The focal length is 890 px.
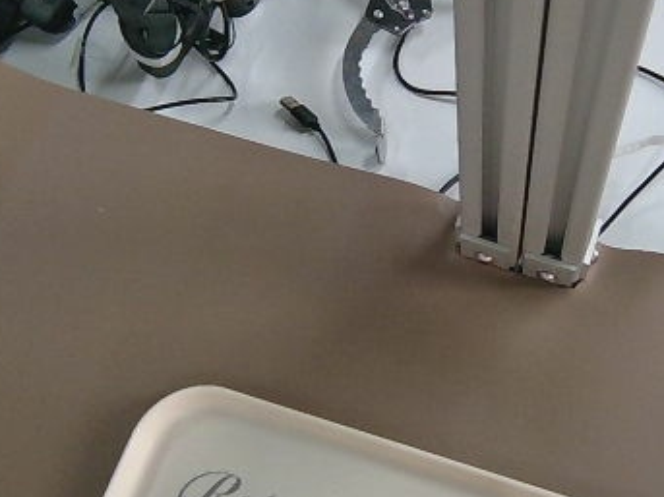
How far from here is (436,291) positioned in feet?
1.485

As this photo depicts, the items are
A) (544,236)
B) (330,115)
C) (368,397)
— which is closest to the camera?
(544,236)

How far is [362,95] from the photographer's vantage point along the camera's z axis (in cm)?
62.4

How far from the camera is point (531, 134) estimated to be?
33.7 centimetres

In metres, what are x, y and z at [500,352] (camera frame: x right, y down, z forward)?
(0.082, 0.051, 0.434)

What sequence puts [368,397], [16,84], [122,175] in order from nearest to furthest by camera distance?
[368,397], [122,175], [16,84]

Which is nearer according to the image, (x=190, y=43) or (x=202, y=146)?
(x=202, y=146)

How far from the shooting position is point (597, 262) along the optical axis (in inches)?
17.46

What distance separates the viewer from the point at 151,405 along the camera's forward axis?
0.452 m

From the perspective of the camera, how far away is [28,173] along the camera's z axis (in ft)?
1.713

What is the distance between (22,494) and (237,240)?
160mm

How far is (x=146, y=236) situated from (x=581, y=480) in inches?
10.15

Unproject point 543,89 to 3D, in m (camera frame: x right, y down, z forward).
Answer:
(0.074, -0.056, 0.308)

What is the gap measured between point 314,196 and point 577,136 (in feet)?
0.617

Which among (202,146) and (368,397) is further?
(202,146)

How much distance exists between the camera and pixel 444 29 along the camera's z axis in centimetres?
65.5

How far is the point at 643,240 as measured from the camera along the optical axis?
558 mm

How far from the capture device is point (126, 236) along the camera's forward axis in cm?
49.5

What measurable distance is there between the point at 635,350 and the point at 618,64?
0.617 ft

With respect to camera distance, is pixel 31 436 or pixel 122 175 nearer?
pixel 31 436

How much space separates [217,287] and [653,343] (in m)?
0.222

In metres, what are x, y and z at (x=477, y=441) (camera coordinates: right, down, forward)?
(0.068, 0.091, 0.418)
